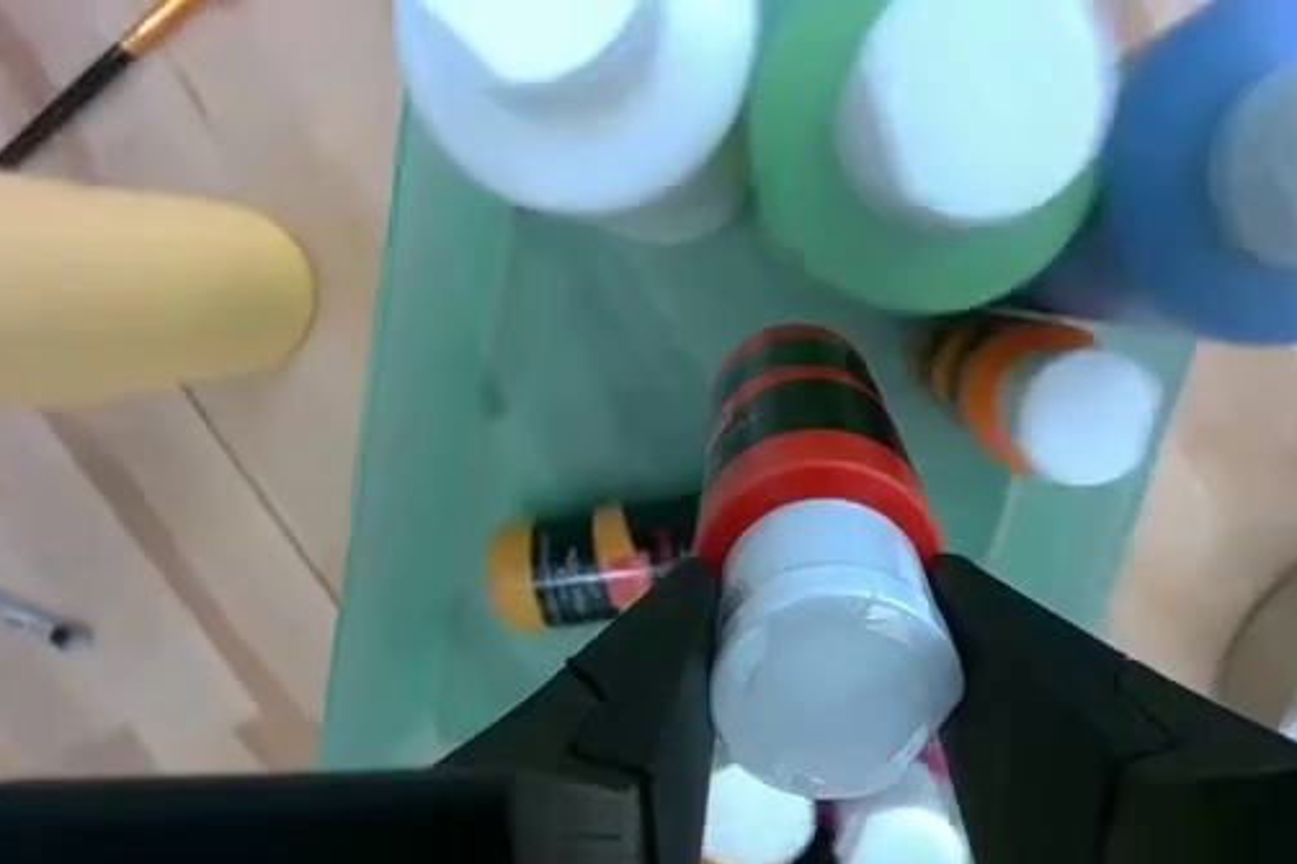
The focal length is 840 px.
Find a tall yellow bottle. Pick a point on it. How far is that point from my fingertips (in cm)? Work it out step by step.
Where the fingertips would meet: at (840, 602), depth: about 10.9 cm
Tall yellow bottle: at (119, 292), depth: about 17.4 cm
Forward = object depth - fingertip depth = 17.4 - 10.9 = 6.5 cm
Right of the fingertips: about -14.5 cm
Down from the fingertips: about -5.3 cm
Total distance = sqrt(forward^2 + right^2 + down^2) = sqrt(6.5^2 + (-14.5)^2 + (-5.3)^2) = 16.8 cm
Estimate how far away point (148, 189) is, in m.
0.248
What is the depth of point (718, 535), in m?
0.108
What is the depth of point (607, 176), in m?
0.114
